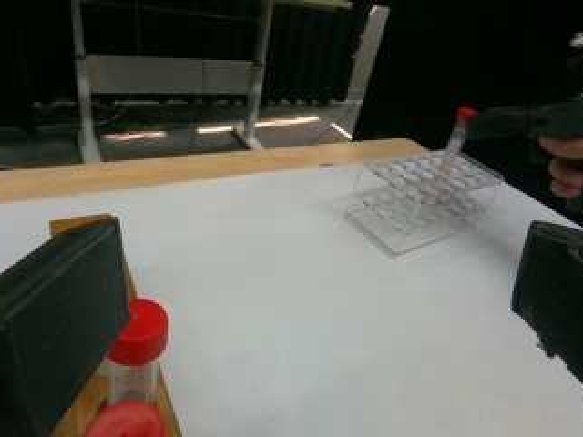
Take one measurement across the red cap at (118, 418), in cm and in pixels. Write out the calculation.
Real span ≈ 2.5 cm
Edges: (93, 418), (161, 418)
Apparent span = 161 - 93 = 68 px
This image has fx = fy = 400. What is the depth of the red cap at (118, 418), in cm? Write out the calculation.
Depth = focal length × real span / apparent span = 400 × 2.5 / 68 = 14.7 cm
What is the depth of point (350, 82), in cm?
281.9
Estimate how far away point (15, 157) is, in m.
1.558
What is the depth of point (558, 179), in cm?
39.5
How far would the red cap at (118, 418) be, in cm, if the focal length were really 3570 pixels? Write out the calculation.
Depth = focal length × real span / apparent span = 3570 × 2.5 / 68 = 131.2 cm
